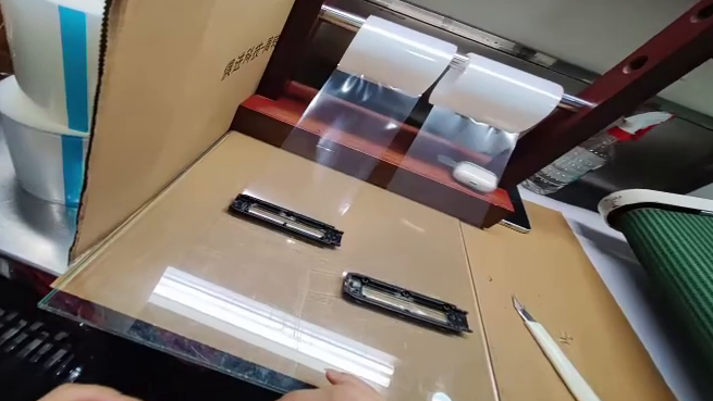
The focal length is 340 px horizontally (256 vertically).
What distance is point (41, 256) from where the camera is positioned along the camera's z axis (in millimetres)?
234

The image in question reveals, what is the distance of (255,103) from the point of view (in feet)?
1.376

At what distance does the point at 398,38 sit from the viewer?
35.2 centimetres

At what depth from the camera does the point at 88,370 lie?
0.511 metres

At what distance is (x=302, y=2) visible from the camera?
33.1cm

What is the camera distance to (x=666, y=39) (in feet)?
1.203

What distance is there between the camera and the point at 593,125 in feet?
1.415

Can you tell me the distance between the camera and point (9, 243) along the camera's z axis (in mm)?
229

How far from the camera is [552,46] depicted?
1.684 ft
